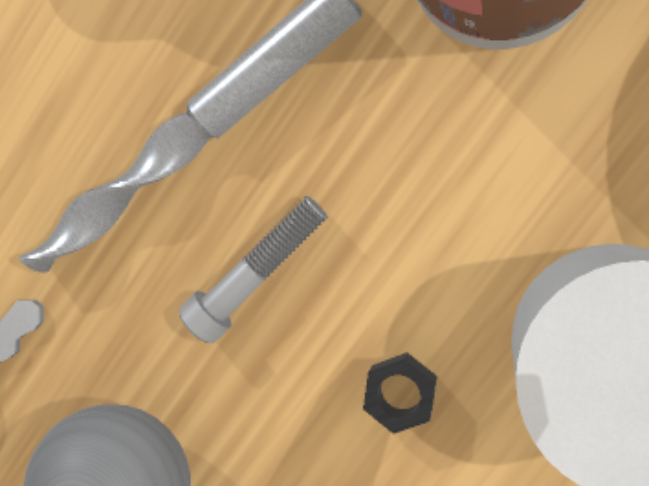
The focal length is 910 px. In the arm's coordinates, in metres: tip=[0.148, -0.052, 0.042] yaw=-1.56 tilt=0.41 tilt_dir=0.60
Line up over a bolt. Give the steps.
Bolt: pixel (250, 274)
Going straight down, the gripper lands at: (430, 329)
Gap right in the picture ≈ -0.042 m
Gap up in the picture ≈ 0.015 m
Picture right, in the arm's axes = (cos(yaw), sin(yaw)) = (cos(-1.56), sin(-1.56)) = (0.011, -1.000)
Picture up, in the arm's axes = (-sin(yaw), cos(yaw)) = (1.000, 0.011)
Move = gap right × picture right + gap up × picture up = -0.042 × (0.011, -1.000) + 0.015 × (1.000, 0.011) = (0.015, 0.042) m
New position = tip + move = (0.148, -0.052) + (0.015, 0.042) = (0.163, -0.010) m
Length of the move = √(0.015² + 0.042²) = 0.045 m
Lined up before moving (within 0.02 m)? 0.045 ≥ 0.02, so no
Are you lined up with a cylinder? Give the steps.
Cylinder: pixel (638, 375)
Going straight down, the gripper lands at: (430, 329)
Gap right in the picture ≈ 0.041 m
Gap up in the picture ≈ -0.001 m
Picture right, in the arm's axes = (cos(yaw), sin(yaw)) = (cos(-1.56), sin(-1.56)) = (0.011, -1.000)
Picture up, in the arm's axes = (-sin(yaw), cos(yaw)) = (1.000, 0.011)
Move = gap right × picture right + gap up × picture up = 0.041 × (0.011, -1.000) + (-0.001) × (1.000, 0.011) = (-0.001, -0.041) m
New position = tip + move = (0.148, -0.052) + (-0.001, -0.041) = (0.147, -0.093) m
Length of the move = √((-0.001)² + (-0.041)²) = 0.041 m
Lined up (within 0.02 m)? 0.041 ≥ 0.02, so no
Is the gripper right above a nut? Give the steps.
Nut: pixel (385, 409)
Going straight down, the gripper lands at: (430, 329)
Gap right in the picture ≈ -0.011 m
Gap up in the picture ≈ -0.019 m
Picture right, in the arm's axes = (cos(yaw), sin(yaw)) = (cos(-1.56), sin(-1.56)) = (0.011, -1.000)
Picture up, in the arm's axes = (-sin(yaw), cos(yaw)) = (1.000, 0.011)
Move = gap right × picture right + gap up × picture up = -0.011 × (0.011, -1.000) + (-0.019) × (1.000, 0.011) = (-0.019, 0.011) m
New position = tip + move = (0.148, -0.052) + (-0.019, 0.011) = (0.129, -0.041) m
Length of the move = √((-0.019)² + 0.011²) = 0.022 m
Lined up (within 0.02 m)? 0.022 ≥ 0.02, so no
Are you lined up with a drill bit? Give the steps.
Drill bit: pixel (206, 116)
Going straight down, the gripper lands at: (430, 329)
Gap right in the picture ≈ -0.050 m
Gap up in the picture ≈ 0.054 m
Picture right, in the arm's axes = (cos(yaw), sin(yaw)) = (cos(-1.56), sin(-1.56)) = (0.011, -1.000)
Picture up, in the arm's axes = (-sin(yaw), cos(yaw)) = (1.000, 0.011)
Move = gap right × picture right + gap up × picture up = -0.050 × (0.011, -1.000) + 0.054 × (1.000, 0.011) = (0.053, 0.051) m
New position = tip + move = (0.148, -0.052) + (0.053, 0.051) = (0.201, -0.001) m
Length of the move = √(0.053² + 0.051²) = 0.074 m
Lined up (within 0.02 m)? 0.074 ≥ 0.02, so no
